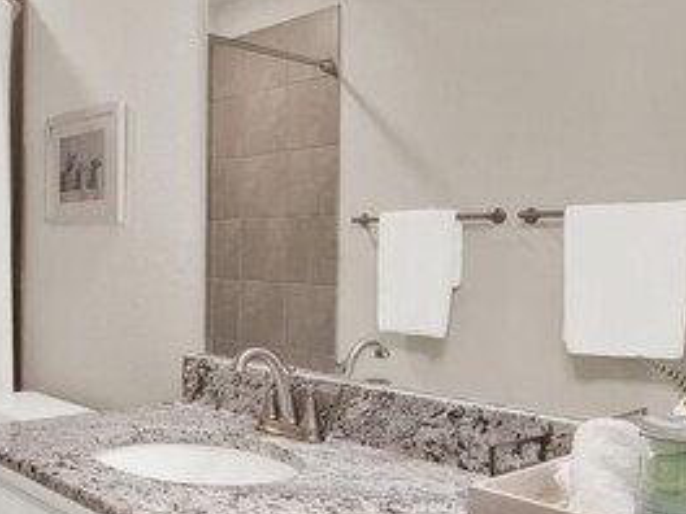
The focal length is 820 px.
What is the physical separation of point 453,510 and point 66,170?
164 centimetres

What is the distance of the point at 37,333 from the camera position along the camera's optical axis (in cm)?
248

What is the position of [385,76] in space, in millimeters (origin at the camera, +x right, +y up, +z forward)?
(69, 334, 1569)

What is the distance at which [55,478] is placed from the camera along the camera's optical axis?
1.21 m

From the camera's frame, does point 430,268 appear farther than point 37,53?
No

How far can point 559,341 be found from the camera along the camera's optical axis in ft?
4.44

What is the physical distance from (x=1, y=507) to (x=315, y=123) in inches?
37.7

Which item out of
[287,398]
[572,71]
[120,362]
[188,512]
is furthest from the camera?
[120,362]

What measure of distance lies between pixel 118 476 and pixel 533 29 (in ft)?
3.12

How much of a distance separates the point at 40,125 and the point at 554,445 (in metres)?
1.85

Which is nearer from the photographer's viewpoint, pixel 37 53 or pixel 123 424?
pixel 123 424

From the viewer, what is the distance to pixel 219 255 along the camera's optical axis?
6.19 ft

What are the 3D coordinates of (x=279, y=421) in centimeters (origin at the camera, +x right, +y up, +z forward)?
(-13, -32, 160)

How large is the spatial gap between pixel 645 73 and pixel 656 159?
0.12m

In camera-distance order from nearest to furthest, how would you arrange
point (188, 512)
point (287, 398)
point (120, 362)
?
point (188, 512) < point (287, 398) < point (120, 362)

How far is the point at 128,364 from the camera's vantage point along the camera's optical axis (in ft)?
6.94

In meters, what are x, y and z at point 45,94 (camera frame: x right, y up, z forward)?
(-0.93, 0.51, 2.45)

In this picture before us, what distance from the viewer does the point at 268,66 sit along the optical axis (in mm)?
1764

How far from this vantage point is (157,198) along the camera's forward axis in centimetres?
203

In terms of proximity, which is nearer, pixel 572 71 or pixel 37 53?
pixel 572 71

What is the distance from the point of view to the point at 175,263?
198cm

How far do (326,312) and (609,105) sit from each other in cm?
65

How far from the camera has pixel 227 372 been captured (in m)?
1.82
